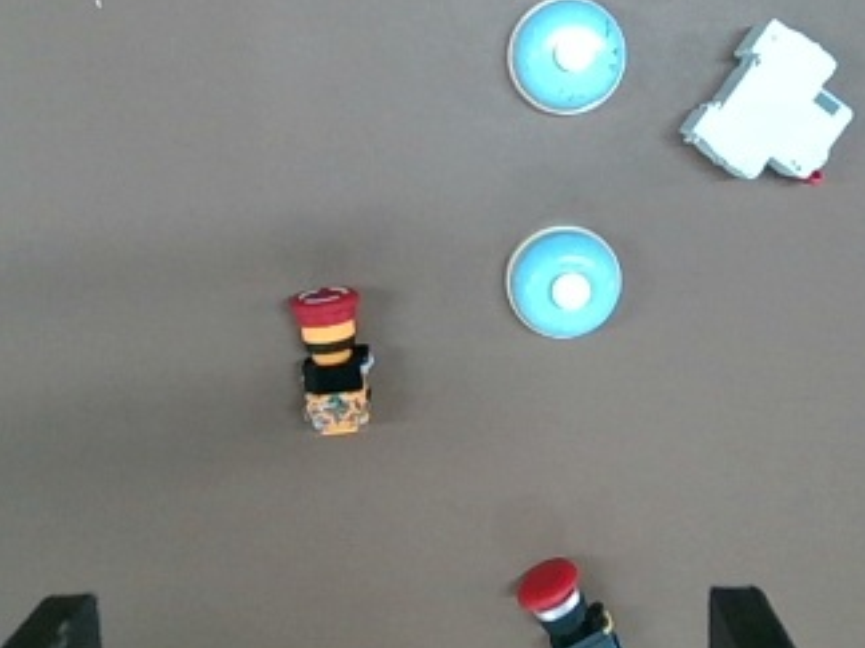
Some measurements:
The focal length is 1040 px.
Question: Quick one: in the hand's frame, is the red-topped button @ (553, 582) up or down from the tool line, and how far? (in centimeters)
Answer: Go 18.6 centimeters down.

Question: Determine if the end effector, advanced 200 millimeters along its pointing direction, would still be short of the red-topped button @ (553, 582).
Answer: yes

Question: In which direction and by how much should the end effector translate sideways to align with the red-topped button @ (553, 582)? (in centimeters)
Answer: 6.0 centimeters right or so.

